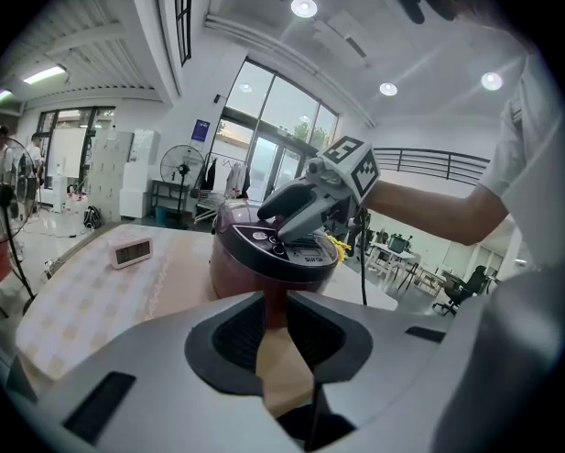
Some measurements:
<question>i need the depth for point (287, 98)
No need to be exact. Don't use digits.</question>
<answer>Ten feet</answer>
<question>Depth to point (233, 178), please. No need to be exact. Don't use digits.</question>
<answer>Nine feet</answer>
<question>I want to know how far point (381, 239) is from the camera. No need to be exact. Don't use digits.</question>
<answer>Fifteen feet</answer>
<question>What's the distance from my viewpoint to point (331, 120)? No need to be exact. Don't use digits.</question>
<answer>Fourteen feet</answer>
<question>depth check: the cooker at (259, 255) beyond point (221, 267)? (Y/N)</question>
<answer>N</answer>
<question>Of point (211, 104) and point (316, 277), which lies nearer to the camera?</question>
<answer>Point (316, 277)</answer>
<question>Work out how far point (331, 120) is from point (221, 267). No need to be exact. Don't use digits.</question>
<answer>Nineteen feet</answer>
